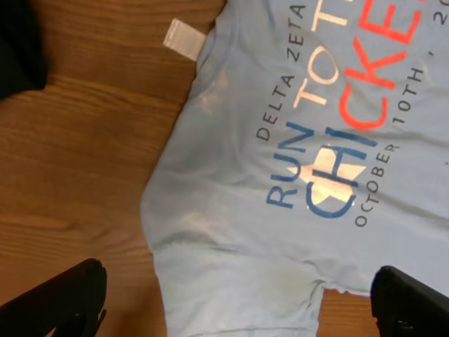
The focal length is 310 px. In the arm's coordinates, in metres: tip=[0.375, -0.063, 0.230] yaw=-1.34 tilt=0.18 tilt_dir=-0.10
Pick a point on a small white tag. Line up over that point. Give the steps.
Small white tag: at (185, 38)
Spot straight below the gripper: (228, 136)
Error right in the image ≈ -0.041 m
Error up in the image ≈ 0.096 m
Image right, in the arm's axes = (cos(yaw), sin(yaw)) = (cos(-1.34), sin(-1.34)) = (0.229, -0.973)
Image up, in the arm's axes = (-sin(yaw), cos(yaw)) = (0.973, 0.229)
Move = error right · image right + error up · image up = -0.041 · (0.229, -0.973) + 0.096 · (0.973, 0.229) = (0.084, 0.062) m
Target = tip + move = (0.375, -0.063) + (0.084, 0.062) = (0.459, -0.001) m
Length of the move = √(0.084² + 0.062²) = 0.104 m
Lined up already (within 0.02 m)? 0.104 ≥ 0.02, so no
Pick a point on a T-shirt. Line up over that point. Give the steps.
T-shirt: at (349, 164)
Spot straight below the gripper: (228, 136)
Error right in the image ≈ 0.135 m
Error up in the image ≈ -0.031 m
Image right, in the arm's axes = (cos(yaw), sin(yaw)) = (cos(-1.34), sin(-1.34)) = (0.229, -0.973)
Image up, in the arm's axes = (-sin(yaw), cos(yaw)) = (0.973, 0.229)
Move = error right · image right + error up · image up = 0.135 · (0.229, -0.973) + (-0.031) · (0.973, 0.229) = (0.001, -0.138) m
Target = tip + move = (0.375, -0.063) + (0.001, -0.138) = (0.376, -0.201) m
Length of the move = √(0.001² + (-0.138)²) = 0.138 m
Lined up already (within 0.02 m)? 0.138 ≥ 0.02, so no
